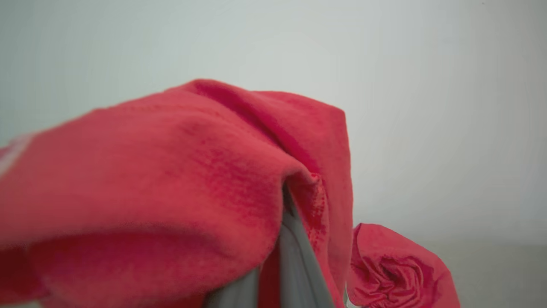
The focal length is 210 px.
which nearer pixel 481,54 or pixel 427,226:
pixel 481,54
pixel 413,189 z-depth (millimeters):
677
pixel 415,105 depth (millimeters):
603
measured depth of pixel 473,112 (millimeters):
594
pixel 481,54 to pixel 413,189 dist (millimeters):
430
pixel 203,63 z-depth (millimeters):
605
